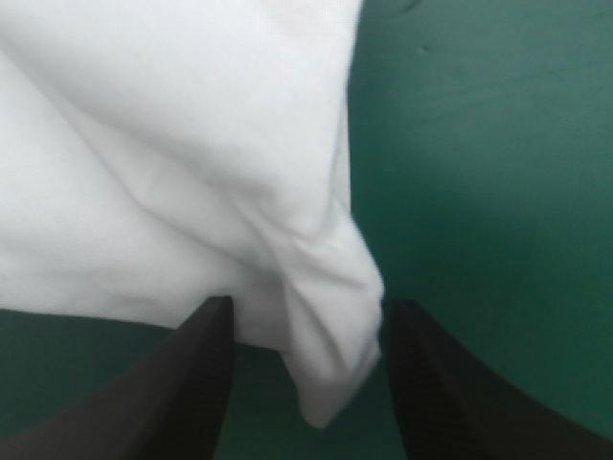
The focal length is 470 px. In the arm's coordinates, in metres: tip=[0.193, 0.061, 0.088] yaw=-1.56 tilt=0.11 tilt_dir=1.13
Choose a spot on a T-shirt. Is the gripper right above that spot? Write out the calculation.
T-shirt: at (330, 364)
Where the gripper would land: (310, 332)
Gap right in the image: about 0.006 m
Gap up in the image: about -0.002 m
Image right, in the arm's axes = (cos(yaw), sin(yaw)) = (cos(-1.56), sin(-1.56)) = (0.011, -1.000)
Image up, in the arm's axes = (-sin(yaw), cos(yaw)) = (1.000, 0.011)
Move = gap right * image right + gap up * image up = 0.006 * (0.011, -1.000) + (-0.002) * (1.000, 0.011) = (-0.002, -0.006) m
Goal = tip + move = (0.193, 0.061) + (-0.002, -0.006) = (0.191, 0.055) m
Distance to move = sqrt((-0.002)^2 + (-0.006)^2) = 0.006 m
Lined up (within 0.02 m)? 0.006 < 0.02, so yes
